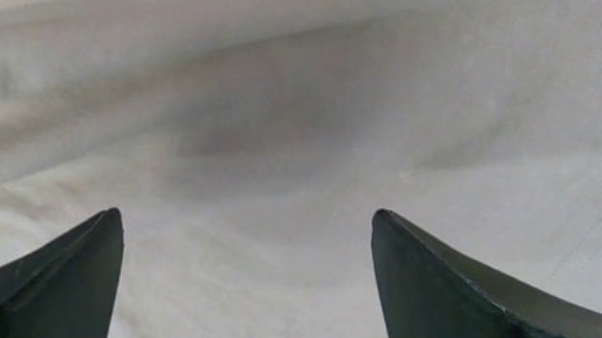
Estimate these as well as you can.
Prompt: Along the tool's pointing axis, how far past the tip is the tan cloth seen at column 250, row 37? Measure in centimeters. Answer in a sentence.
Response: The tan cloth seen at column 250, row 37 lies ahead of the gripper tips, along the gripper axis, by 3.8 cm.

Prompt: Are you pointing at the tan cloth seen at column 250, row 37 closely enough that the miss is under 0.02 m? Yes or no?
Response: No.

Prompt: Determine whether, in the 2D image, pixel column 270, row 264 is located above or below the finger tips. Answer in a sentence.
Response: In the 2D image, pixel column 270, row 264 is below the finger tips.

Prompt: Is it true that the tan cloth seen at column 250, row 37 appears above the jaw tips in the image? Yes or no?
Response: Yes.

